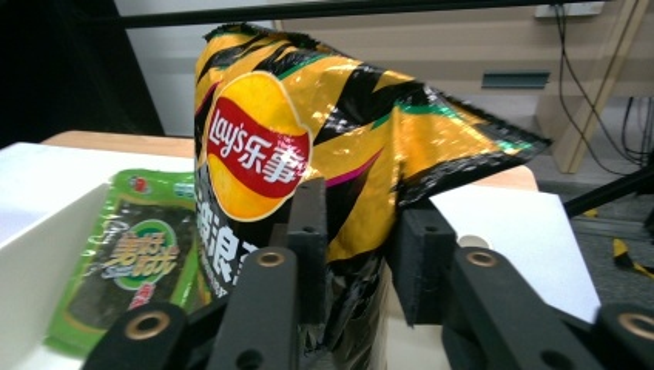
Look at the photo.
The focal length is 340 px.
Input: Camera-to-chips bag seen at (x=309, y=131) range? No need to be exact. Write numbers in words.
Output: four inches
Input: Camera-to-point at (x=511, y=222) range? No need to be exact. Write numbers in words.
Output: twelve inches
Input: Camera-to-seaweed pack seen at (x=131, y=255) range? No need to be exact. Write numbers in words.
Output: nine inches
Input: Camera-to-tray seen at (x=30, y=255) range? No need to be exact. Write numbers in words.
Output: nine inches
Input: Camera-to-point at (x=573, y=68) range? No need to be exact. Write numbers in words.
Output: forty-four inches
